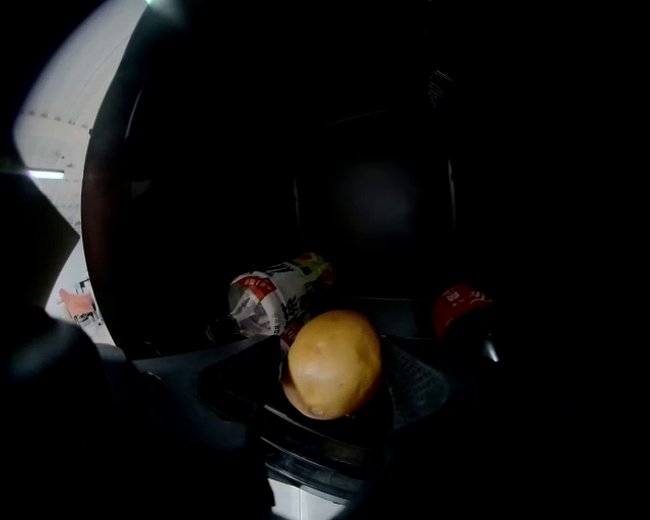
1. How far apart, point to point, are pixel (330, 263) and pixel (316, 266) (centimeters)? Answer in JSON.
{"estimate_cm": 4}
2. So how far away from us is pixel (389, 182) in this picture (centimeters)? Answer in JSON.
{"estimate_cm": 23}
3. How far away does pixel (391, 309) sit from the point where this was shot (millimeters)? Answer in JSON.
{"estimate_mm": 258}
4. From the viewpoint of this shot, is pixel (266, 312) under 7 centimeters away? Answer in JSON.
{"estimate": false}
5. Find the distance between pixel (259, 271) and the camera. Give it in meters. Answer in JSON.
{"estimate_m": 0.18}
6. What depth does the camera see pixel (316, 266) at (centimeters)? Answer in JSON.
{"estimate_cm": 26}
